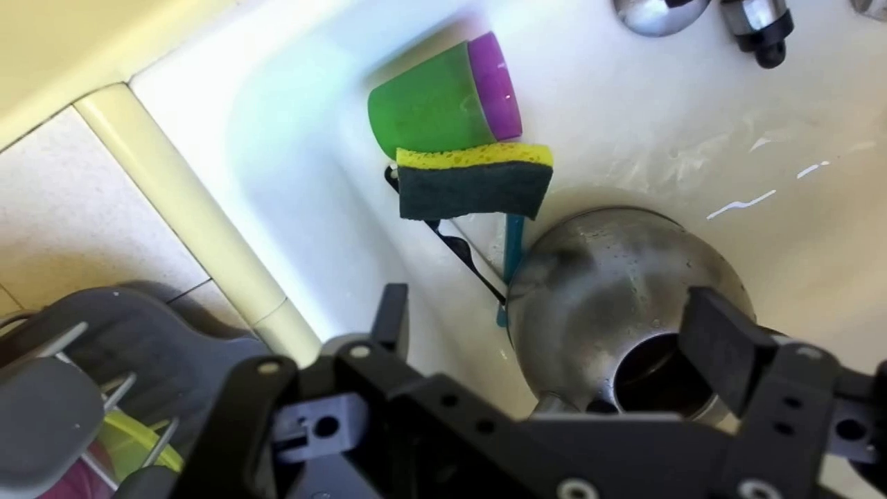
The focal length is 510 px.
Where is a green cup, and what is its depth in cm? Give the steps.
Location: (426, 109)
Edge pixels: (415, 66), (439, 151)
Size in the image = sqrt((439 - 415)^2 + (151 - 66)^2) = 88 px
Physical size ≈ 6.2 cm
Depth = focal length * physical size / size in the image = 510 * 6.2 / 88 = 35.9 cm
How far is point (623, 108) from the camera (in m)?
0.408
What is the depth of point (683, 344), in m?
0.160
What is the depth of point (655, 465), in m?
0.085
